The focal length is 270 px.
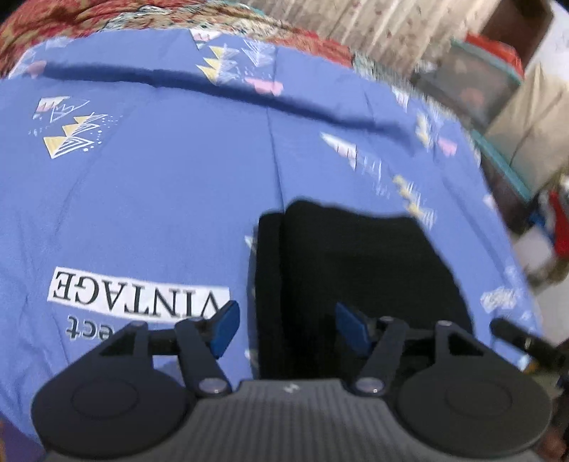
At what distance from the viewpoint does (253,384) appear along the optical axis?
61mm

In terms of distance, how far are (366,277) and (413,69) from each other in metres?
1.480

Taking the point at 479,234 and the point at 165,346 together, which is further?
the point at 479,234

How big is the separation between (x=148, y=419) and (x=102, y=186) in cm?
28.1

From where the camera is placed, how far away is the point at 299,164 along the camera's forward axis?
1.326 ft

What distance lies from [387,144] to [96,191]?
62.8 centimetres

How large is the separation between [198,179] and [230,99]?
0.279 metres

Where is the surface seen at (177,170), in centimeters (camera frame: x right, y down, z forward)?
(-14.1, -9.2, 29.8)

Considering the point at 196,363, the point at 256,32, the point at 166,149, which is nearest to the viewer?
the point at 196,363

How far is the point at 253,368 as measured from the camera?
0.628 ft

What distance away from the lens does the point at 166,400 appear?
51 millimetres

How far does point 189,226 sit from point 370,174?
35.3cm

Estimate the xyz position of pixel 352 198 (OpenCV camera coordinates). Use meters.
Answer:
(0.093, -0.070, 0.396)

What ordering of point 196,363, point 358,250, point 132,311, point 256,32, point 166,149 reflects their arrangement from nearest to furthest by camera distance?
point 196,363 < point 132,311 < point 358,250 < point 166,149 < point 256,32

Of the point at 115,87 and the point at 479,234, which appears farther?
the point at 479,234

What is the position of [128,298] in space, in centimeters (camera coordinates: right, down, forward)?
(-13.4, 4.4, 18.5)

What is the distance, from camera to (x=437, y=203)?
1.710ft

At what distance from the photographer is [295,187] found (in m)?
0.361

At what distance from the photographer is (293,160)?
0.404 meters

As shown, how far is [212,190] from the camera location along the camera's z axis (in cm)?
30.0

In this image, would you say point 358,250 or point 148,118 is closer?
point 358,250

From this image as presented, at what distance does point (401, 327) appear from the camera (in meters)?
0.092

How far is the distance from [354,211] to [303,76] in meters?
0.440
